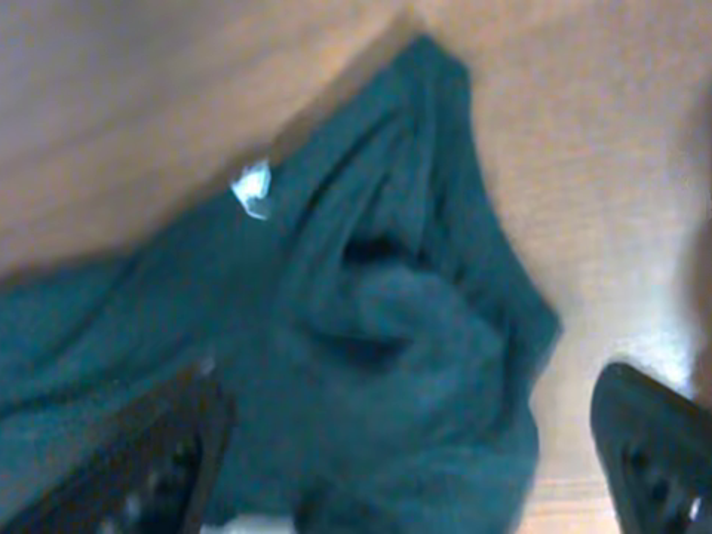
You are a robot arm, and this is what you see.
To grasp the T-shirt seen at <370, 318>, the jaws have to slide left.
